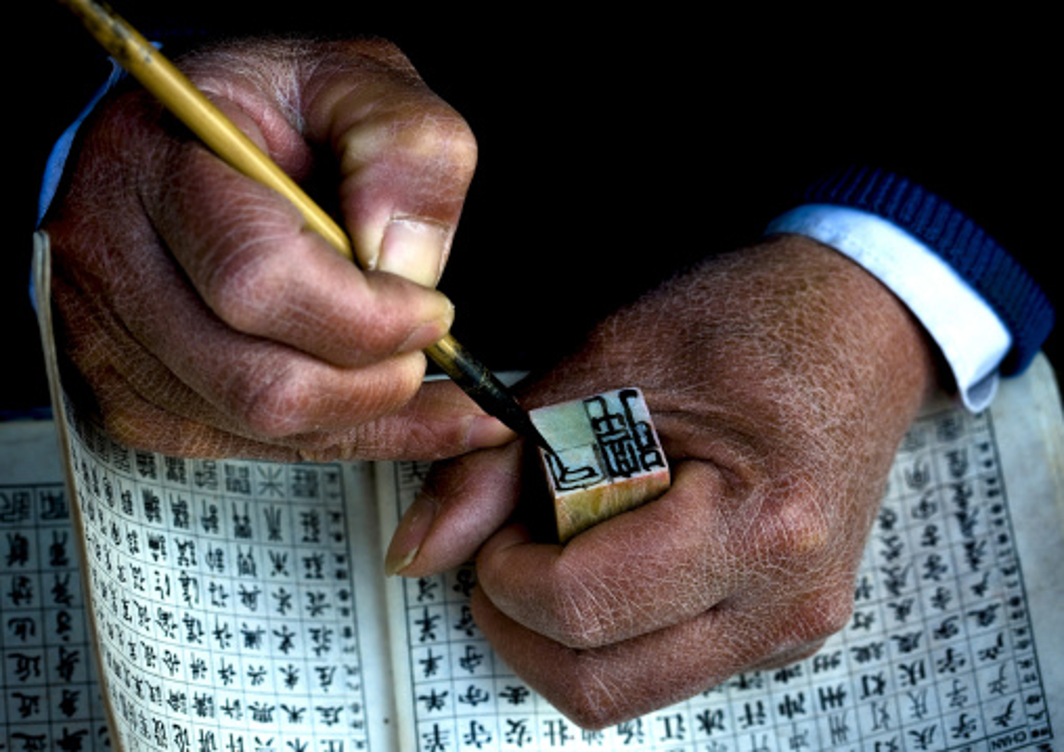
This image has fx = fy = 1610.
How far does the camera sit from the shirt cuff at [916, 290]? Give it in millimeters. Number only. 386
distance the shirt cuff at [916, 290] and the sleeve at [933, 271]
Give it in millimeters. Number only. 7
